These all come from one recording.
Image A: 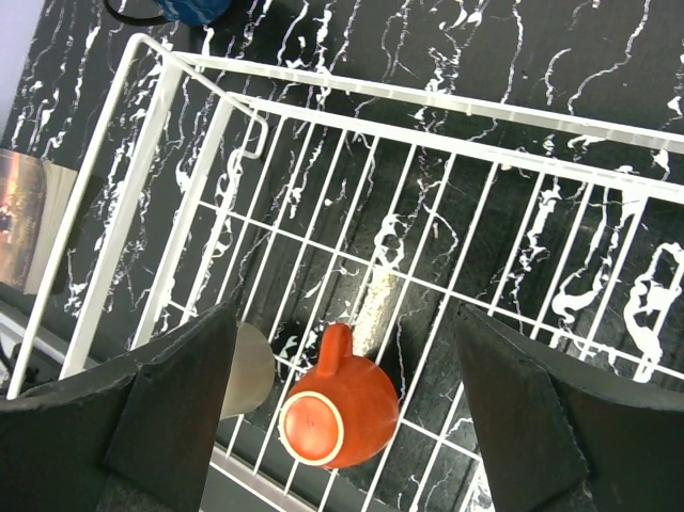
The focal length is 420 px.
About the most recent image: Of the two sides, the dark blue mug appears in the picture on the left.
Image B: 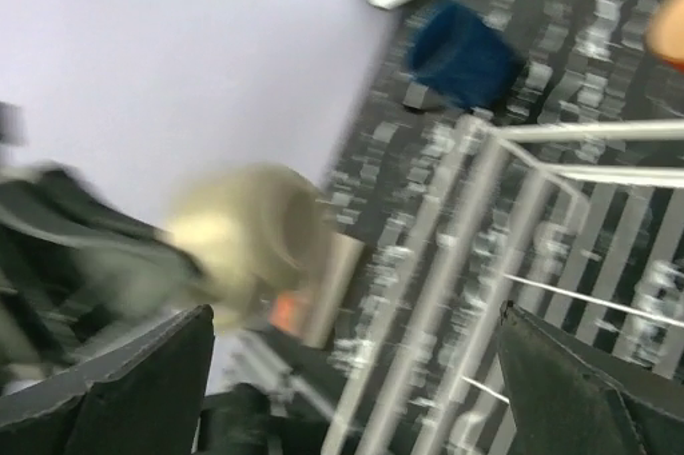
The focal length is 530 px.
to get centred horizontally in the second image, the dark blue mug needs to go left.
